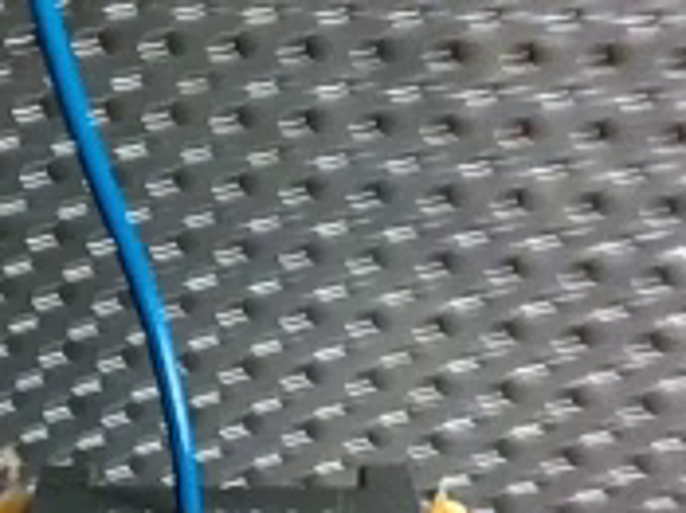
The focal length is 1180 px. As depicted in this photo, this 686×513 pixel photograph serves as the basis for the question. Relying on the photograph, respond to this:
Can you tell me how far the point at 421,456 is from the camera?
1.217 feet

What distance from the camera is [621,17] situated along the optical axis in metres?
0.325

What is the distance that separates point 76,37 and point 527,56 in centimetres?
12.6

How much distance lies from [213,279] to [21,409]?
0.083 m

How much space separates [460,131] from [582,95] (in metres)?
0.033

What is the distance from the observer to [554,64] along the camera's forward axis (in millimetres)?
330

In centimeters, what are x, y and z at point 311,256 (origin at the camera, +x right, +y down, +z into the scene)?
(-0.9, 0.0, 35.5)

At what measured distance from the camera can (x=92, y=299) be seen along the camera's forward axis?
0.366m

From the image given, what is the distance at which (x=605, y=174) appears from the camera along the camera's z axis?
0.338 m

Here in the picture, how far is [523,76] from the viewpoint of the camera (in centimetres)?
33.2

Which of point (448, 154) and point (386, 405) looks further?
point (386, 405)

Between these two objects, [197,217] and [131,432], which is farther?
[131,432]

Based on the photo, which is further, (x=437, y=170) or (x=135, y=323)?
(x=135, y=323)

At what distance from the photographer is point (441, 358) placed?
0.360m

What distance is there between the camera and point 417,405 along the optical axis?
36.6 cm

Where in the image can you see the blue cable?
(119, 217)

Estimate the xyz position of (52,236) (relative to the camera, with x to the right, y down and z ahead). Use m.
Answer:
(-0.091, -0.007, 0.364)

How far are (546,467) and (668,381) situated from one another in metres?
0.044
